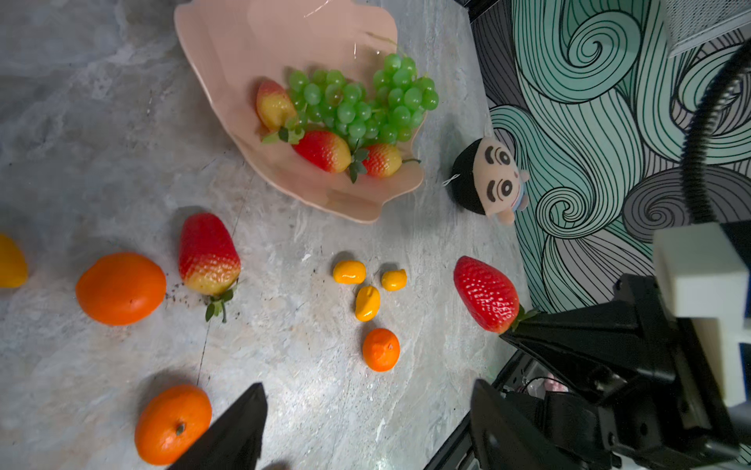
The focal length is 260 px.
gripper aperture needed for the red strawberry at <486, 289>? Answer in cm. approximately 3.5 centimetres
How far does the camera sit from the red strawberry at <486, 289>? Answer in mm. approximately 180 millimetres
